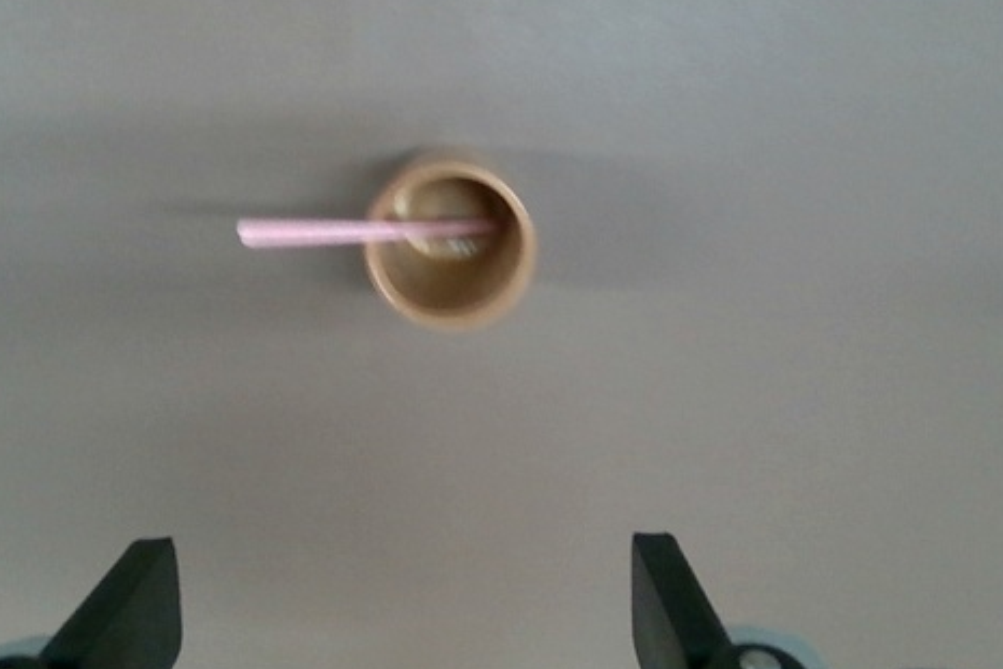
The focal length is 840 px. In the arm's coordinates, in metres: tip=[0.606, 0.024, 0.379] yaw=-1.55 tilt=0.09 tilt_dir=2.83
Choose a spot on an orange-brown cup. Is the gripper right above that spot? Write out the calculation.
Orange-brown cup: pixel (447, 281)
Where the gripper would land: (452, 240)
Error right in the image ≈ -0.002 m
Error up in the image ≈ -0.020 m
Image right, in the arm's axes = (cos(yaw), sin(yaw)) = (cos(-1.55), sin(-1.55)) = (0.021, -1.000)
Image up, in the arm's axes = (-sin(yaw), cos(yaw)) = (1.000, 0.021)
Move = error right · image right + error up · image up = -0.002 · (0.021, -1.000) + (-0.020) · (1.000, 0.021) = (-0.020, 0.002) m
Goal = tip + move = (0.606, 0.024) + (-0.020, 0.002) = (0.586, 0.026) m
Length of the move = √((-0.020)² + 0.002²) = 0.02010 m
Lined up (within 0.02 m)? 0.02010 ≥ 0.02, so no
